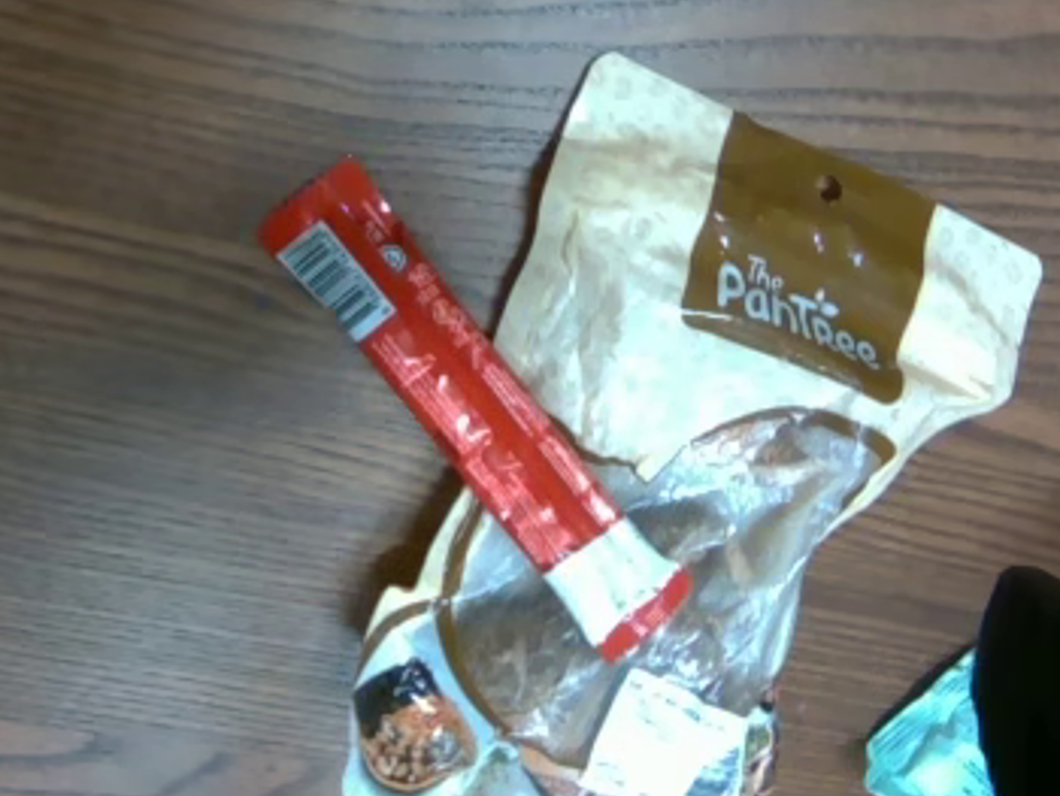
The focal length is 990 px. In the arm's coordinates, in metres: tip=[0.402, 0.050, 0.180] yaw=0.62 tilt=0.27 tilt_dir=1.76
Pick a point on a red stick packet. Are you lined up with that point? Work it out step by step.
Red stick packet: at (334, 237)
Going straight down, the gripper lands at: (359, 261)
Offset right in the image ~ -0.006 m
Offset up in the image ~ 0.007 m
Image right, in the arm's axes = (cos(yaw), sin(yaw)) = (cos(0.62), sin(0.62)) = (0.814, 0.581)
Image up, in the arm's axes = (-sin(yaw), cos(yaw)) = (-0.581, 0.814)
Move = offset right * image right + offset up * image up = -0.006 * (0.814, 0.581) + 0.007 * (-0.581, 0.814) = (-0.009, 0.002) m
New position = tip + move = (0.402, 0.050) + (-0.009, 0.002) = (0.393, 0.052) m
Distance to move = sqrt((-0.009)**2 + 0.002**2) = 0.009 m
Lined up (within 0.02 m)? 0.009 < 0.02, so yes
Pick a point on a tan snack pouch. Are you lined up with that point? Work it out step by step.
Tan snack pouch: at (752, 286)
Going straight down, the gripper lands at: (359, 261)
Offset right in the image ~ 0.106 m
Offset up in the image ~ -0.005 m
Image right, in the arm's axes = (cos(yaw), sin(yaw)) = (cos(0.62), sin(0.62)) = (0.814, 0.581)
Image up, in the arm's axes = (-sin(yaw), cos(yaw)) = (-0.581, 0.814)
Move = offset right * image right + offset up * image up = 0.106 * (0.814, 0.581) + (-0.005) * (-0.581, 0.814) = (0.089, 0.058) m
New position = tip + move = (0.402, 0.050) + (0.089, 0.058) = (0.491, 0.108) m
Distance to move = sqrt(0.089**2 + 0.058**2) = 0.106 m
Lined up (within 0.02 m)? 0.106 >= 0.02, so no
